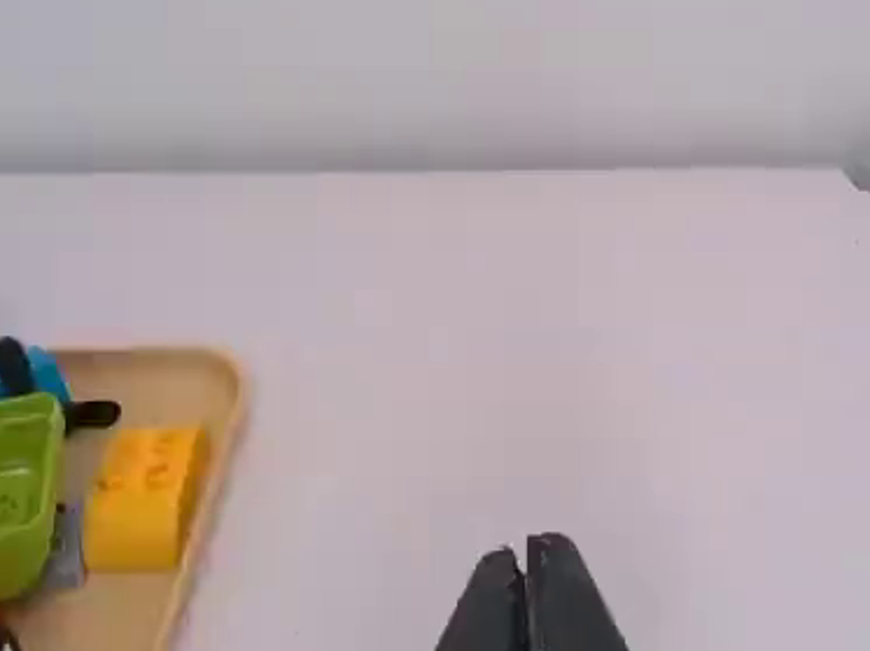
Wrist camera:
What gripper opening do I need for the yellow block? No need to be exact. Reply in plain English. I'd say 4 centimetres.
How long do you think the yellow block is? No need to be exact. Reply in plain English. close to 5 centimetres
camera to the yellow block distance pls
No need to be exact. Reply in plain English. Somewhere near 31 centimetres.
